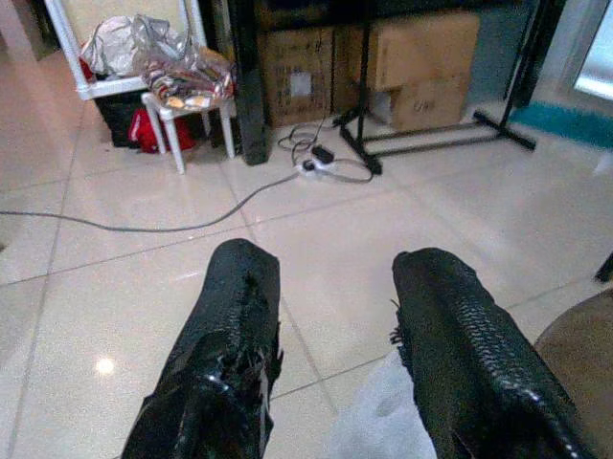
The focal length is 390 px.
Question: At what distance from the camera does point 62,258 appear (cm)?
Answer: 104.2 centimeters

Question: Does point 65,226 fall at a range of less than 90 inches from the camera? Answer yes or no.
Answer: Yes

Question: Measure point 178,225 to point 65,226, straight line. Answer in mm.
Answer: 348 millimeters

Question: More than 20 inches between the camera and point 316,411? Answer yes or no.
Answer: Yes

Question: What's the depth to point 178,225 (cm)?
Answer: 113.2 centimeters

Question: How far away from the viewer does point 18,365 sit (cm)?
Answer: 80.9 centimeters

